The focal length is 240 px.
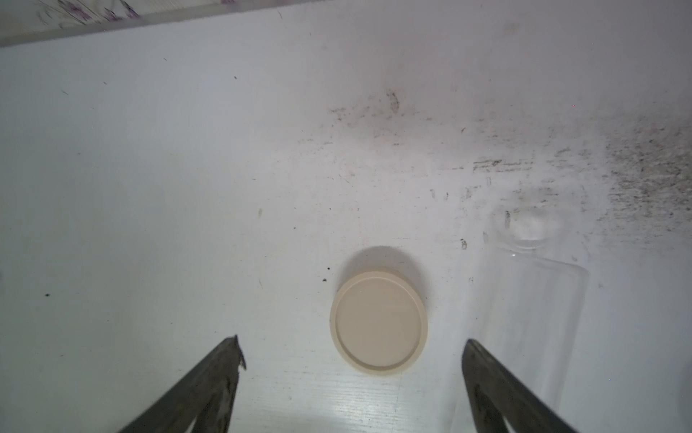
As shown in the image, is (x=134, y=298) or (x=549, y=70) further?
(x=134, y=298)

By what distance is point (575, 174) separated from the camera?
19.4 centimetres

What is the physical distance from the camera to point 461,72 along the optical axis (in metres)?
0.21

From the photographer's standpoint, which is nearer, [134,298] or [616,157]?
[616,157]

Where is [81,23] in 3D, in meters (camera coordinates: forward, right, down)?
(0.293, -0.323, -0.216)

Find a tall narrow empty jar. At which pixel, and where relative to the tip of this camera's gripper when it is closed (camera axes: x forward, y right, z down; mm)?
(532, 300), offset (101, 148, 14)

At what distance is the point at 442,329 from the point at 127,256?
32.0 cm

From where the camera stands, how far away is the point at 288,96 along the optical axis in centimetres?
23.2

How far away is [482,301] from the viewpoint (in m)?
0.20

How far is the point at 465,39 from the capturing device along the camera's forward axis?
0.21 m

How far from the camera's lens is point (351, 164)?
221 mm

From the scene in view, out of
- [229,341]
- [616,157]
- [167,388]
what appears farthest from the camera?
[167,388]

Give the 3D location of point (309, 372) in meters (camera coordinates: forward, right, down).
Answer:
(0.223, -0.036, 0.135)

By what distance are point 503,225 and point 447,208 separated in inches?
1.82

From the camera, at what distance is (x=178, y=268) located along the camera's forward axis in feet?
0.81

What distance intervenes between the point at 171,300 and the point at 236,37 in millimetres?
255

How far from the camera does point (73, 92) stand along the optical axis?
0.887 feet

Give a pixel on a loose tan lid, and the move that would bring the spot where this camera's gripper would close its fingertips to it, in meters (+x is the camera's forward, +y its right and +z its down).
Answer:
(378, 322), offset (0.106, 0.024, 0.032)

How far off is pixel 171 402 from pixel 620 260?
0.29m
